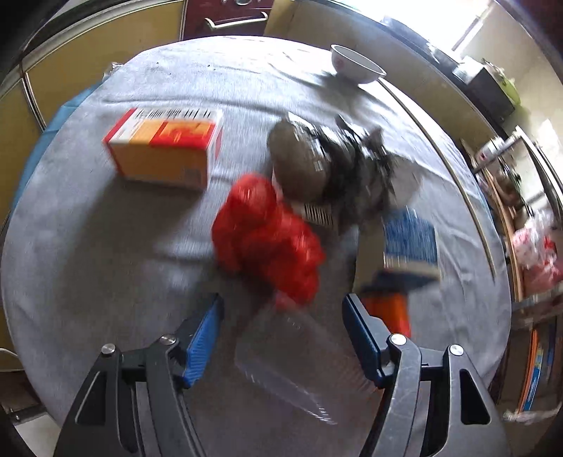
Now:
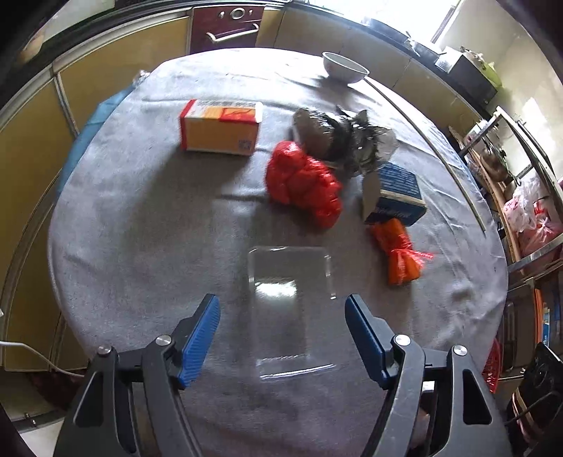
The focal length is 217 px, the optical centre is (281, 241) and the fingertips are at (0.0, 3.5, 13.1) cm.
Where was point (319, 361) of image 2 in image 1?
out of view
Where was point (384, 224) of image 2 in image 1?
[378, 301]
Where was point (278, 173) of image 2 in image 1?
[229, 229]
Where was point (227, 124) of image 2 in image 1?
[161, 150]
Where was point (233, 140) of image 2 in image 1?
[178, 168]
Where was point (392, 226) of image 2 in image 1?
[389, 306]
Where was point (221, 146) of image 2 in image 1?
[164, 176]
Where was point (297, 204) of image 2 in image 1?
[253, 276]
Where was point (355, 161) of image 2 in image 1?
[356, 208]
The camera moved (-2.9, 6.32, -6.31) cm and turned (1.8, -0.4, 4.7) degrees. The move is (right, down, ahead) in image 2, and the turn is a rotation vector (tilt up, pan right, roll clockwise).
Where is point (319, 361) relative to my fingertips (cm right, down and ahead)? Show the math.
Same point in image 1: out of view, so can't triangulate
Depth ≈ 15.4 cm
Right of the camera ≈ 3.1 cm
Down from the camera ≈ 9.8 cm
Offset = (right, down, depth) - fingertips = (3.1, 9.8, 15.4) - (0.0, 3.5, 13.1) = (3.1, 6.3, 2.3) cm
Between the fingers? no
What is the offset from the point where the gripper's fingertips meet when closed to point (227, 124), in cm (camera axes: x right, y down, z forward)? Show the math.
Same point in image 1: (161, 150)
Lens distortion: too large to triangulate
Depth ≈ 18.1 cm
Right of the camera ≈ -5.2 cm
Down from the camera ≈ -11.2 cm
Offset = (right, down, depth) - fingertips = (-5.2, -11.2, 18.1) - (0.0, 3.5, 13.1) = (-5.2, -14.7, 5.0) cm
Between the fingers? no
